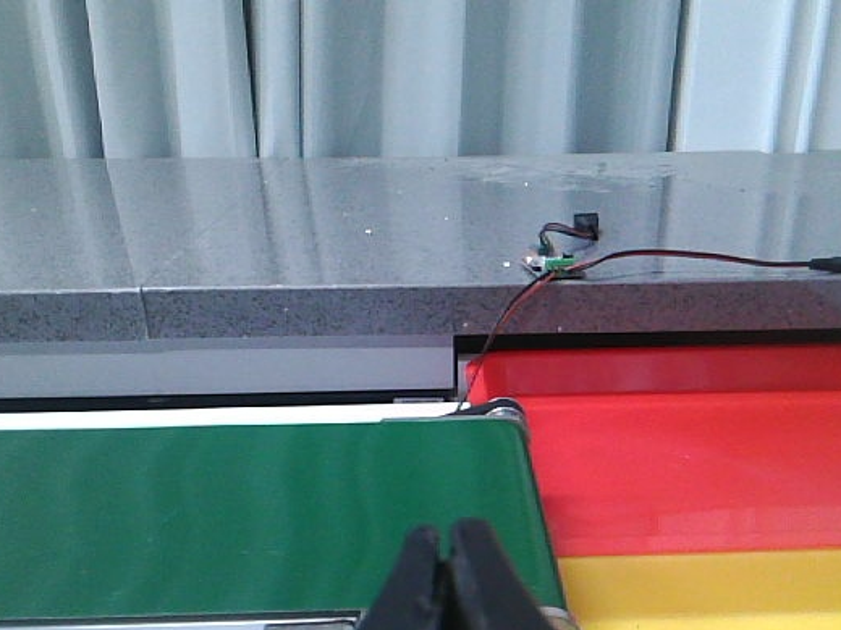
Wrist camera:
Question: Coming at the green conveyor belt located at x=227, y=517 from the side opposite the gripper: is that from the left or right in the image?
Answer: Left.

Question: Which direction, left or right, do you sweep the green conveyor belt located at x=227, y=517 to get it closer to the gripper, as the camera sees it?
Answer: Right.

